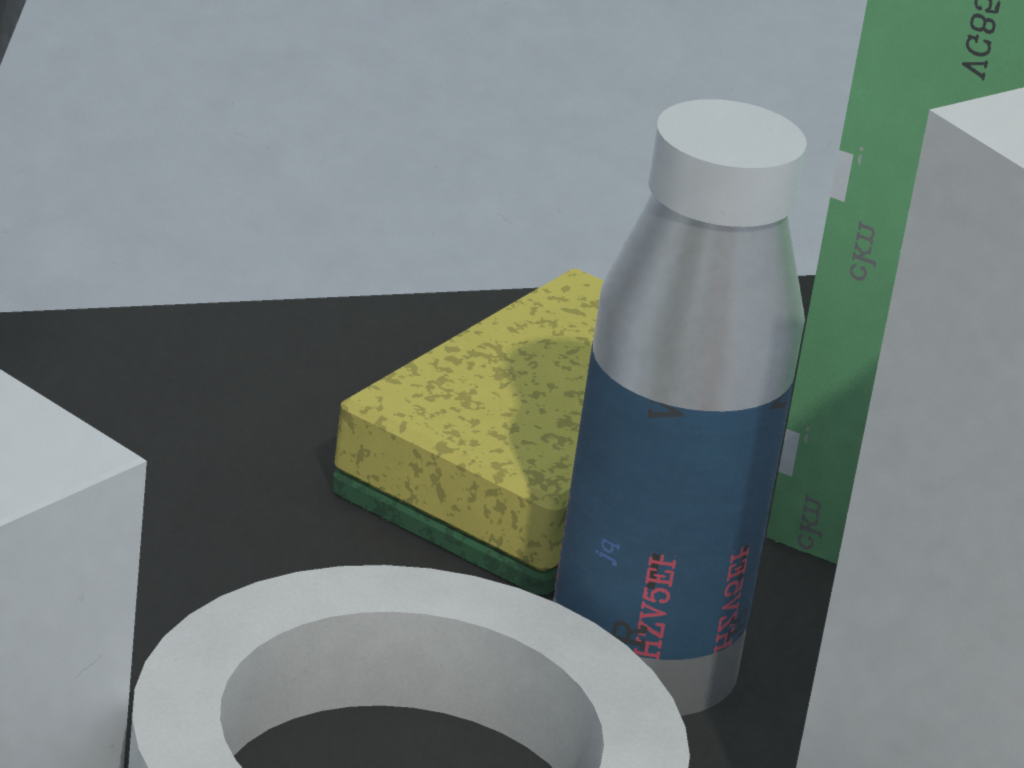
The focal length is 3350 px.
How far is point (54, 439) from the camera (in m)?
0.627
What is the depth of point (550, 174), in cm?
241.9
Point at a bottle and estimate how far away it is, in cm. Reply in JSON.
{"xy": [689, 399], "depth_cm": 67.2}
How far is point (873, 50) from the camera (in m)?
0.712
